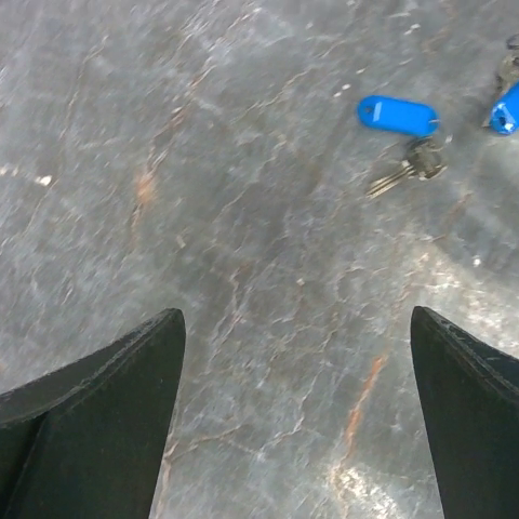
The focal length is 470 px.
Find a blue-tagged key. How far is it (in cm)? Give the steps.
Location: (387, 114)
Endpoints: (358, 108), (436, 124)
Apparent span = √((436 - 358)² + (124 - 108)²) = 80 px
Actual span ≈ 4.8 cm
Distance = focal length · actual span / apparent span = 470 · 4.8 / 80 = 28.2 cm
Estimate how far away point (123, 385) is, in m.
0.10
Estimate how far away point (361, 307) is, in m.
0.27
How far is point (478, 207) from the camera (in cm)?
28.4
